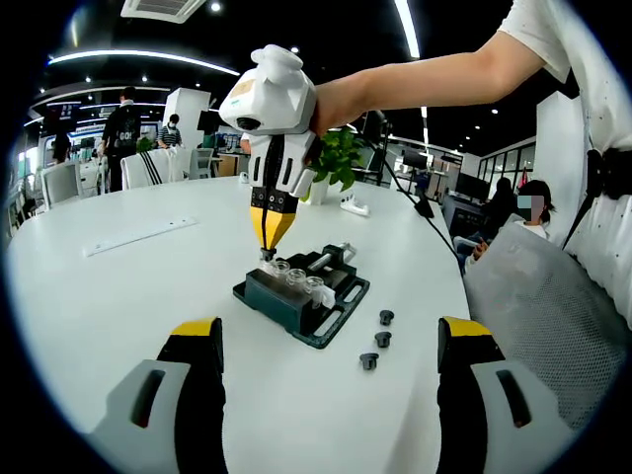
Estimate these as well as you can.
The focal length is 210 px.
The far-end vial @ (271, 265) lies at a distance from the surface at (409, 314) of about 194 mm.
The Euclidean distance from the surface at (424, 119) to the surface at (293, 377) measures 5806 mm.
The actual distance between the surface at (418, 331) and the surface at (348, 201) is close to 561 mm.
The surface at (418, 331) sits 220 mm from the camera.
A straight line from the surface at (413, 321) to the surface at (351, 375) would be 124 mm long.
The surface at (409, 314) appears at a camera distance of 252 mm.
